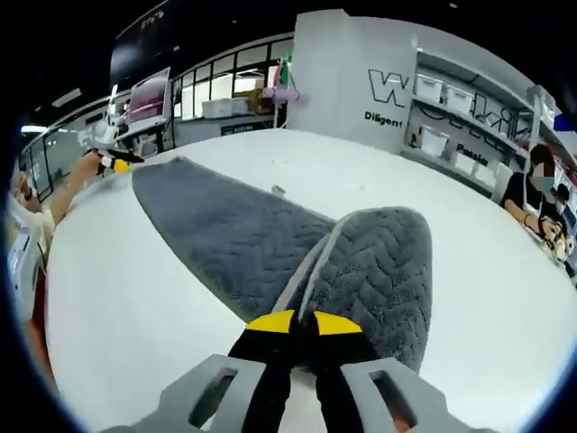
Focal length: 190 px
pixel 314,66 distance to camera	1.984 metres.
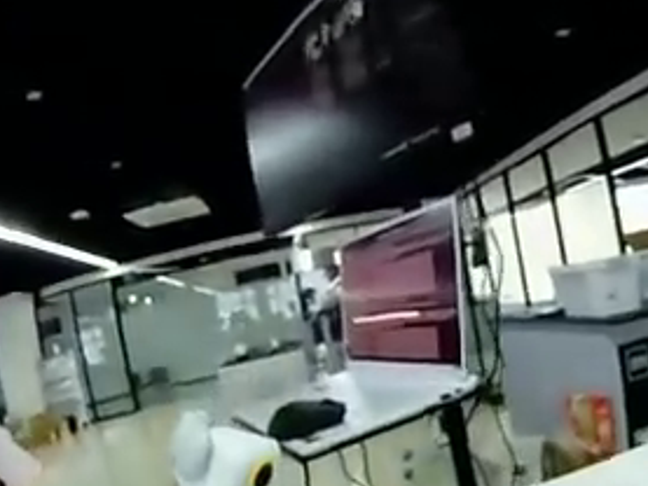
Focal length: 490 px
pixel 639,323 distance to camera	1.779 metres.
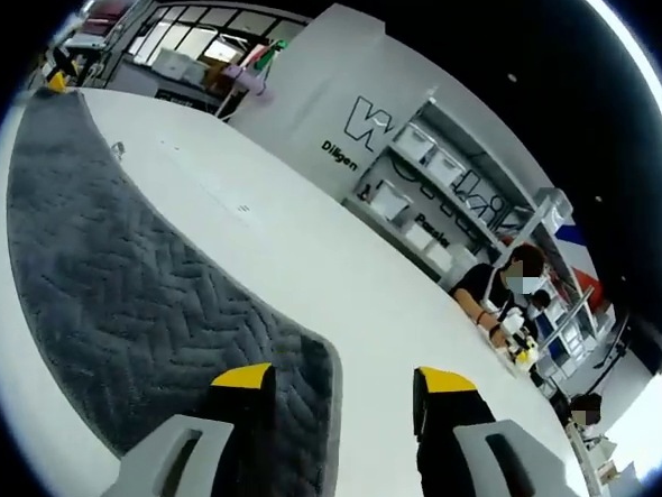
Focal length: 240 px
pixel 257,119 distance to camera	2.361 metres.
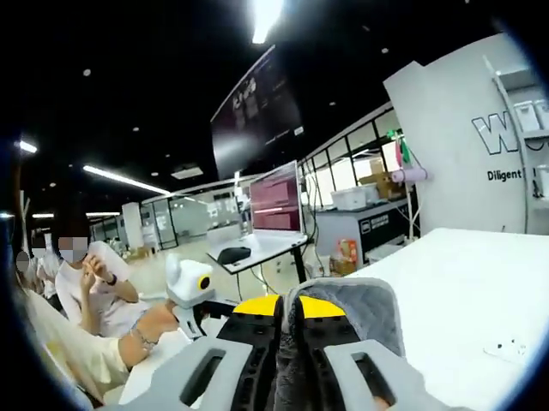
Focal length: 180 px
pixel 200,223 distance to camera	6.060 metres.
